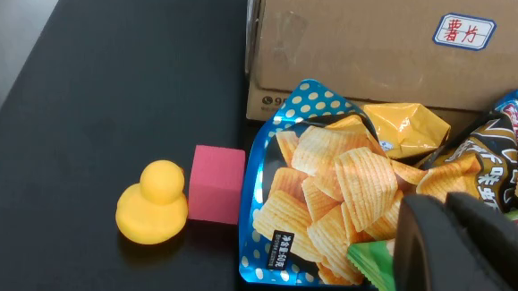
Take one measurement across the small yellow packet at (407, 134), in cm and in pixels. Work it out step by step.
Physical size ≈ 3.5 cm
Edge pixels: (406, 103), (408, 156)
Apparent size = √((408 − 406)² + (156 − 103)²) = 53 px
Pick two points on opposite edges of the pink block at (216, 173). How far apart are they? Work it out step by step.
Physical size ≈ 4.5 cm
Edge pixels: (211, 220), (220, 148)
Apparent size = √((220 − 211)² + (220 − 148)²) = 73 px
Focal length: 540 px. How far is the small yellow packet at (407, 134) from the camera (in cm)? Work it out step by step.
Depth = focal length × physical size / apparent size = 540 × 3.5 / 53 = 35.7 cm
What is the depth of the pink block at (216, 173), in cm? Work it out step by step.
Depth = focal length × physical size / apparent size = 540 × 4.5 / 73 = 33.3 cm
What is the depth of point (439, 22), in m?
0.344
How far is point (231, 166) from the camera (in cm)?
33.5
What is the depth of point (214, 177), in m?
0.327
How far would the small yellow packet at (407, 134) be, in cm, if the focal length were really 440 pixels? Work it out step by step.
Depth = focal length × physical size / apparent size = 440 × 3.5 / 53 = 29.1 cm
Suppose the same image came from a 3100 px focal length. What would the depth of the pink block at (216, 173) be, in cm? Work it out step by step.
Depth = focal length × physical size / apparent size = 3100 × 4.5 / 73 = 191.1 cm
